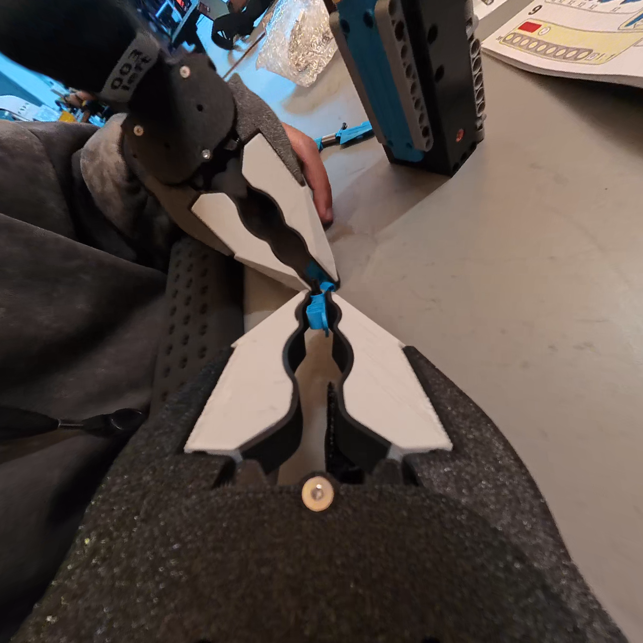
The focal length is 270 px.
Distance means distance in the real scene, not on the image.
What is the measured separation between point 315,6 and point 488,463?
18.46 inches

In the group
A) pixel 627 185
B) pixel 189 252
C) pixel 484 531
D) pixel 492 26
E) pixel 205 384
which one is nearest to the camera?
pixel 484 531

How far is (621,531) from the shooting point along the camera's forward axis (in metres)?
0.091

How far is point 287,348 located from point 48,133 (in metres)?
0.409

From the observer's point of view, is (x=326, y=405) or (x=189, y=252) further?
(x=189, y=252)

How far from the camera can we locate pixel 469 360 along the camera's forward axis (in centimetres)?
13.3

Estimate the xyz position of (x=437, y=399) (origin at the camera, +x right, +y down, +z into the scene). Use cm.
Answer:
(3.2, 2.2, 7.5)

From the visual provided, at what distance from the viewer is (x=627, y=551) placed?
0.290ft

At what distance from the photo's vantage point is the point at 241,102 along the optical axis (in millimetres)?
161

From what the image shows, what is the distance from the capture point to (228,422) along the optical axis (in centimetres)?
6.9

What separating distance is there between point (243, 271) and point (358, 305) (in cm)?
13.6

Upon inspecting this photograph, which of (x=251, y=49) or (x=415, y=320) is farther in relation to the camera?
(x=251, y=49)

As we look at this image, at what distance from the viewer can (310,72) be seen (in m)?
0.313

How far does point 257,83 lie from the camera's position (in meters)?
0.421

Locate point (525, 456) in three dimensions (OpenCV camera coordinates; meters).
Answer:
(0.083, 0.055, 0.110)

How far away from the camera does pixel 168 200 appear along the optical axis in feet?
0.581

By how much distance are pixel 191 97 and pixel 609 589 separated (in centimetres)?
28.5
